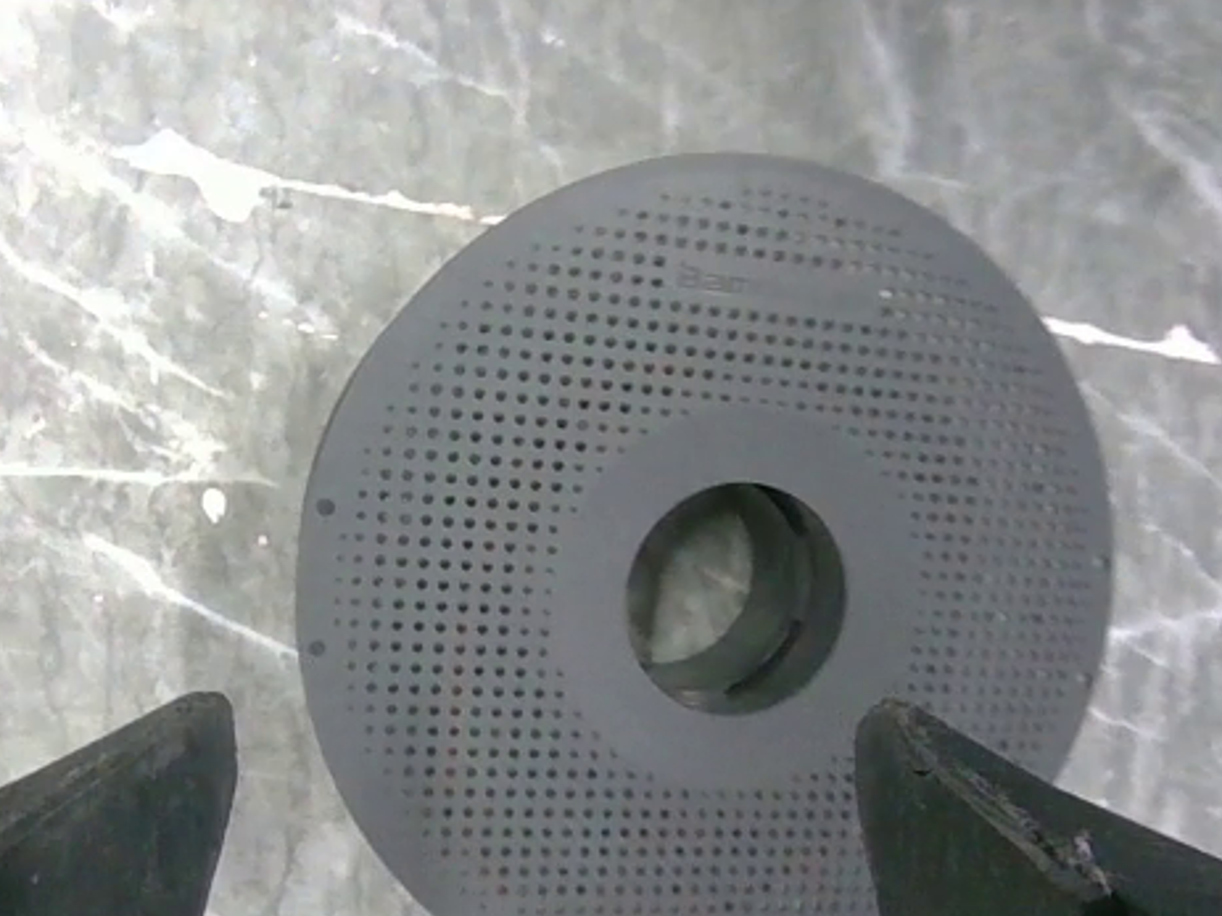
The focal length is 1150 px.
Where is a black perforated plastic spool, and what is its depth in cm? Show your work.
Location: (727, 323)
Edges: (401, 874), (995, 271)
Size in pixels = sqrt((995 - 401)^2 + (874 - 271)^2) = 846 px
True size: about 19.5 cm
Distance = focal length * true size / size in pixels = 1150 * 19.5 / 846 = 26.5 cm
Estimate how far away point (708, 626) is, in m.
0.34
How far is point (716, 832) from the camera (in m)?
0.27
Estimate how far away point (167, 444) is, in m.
0.29
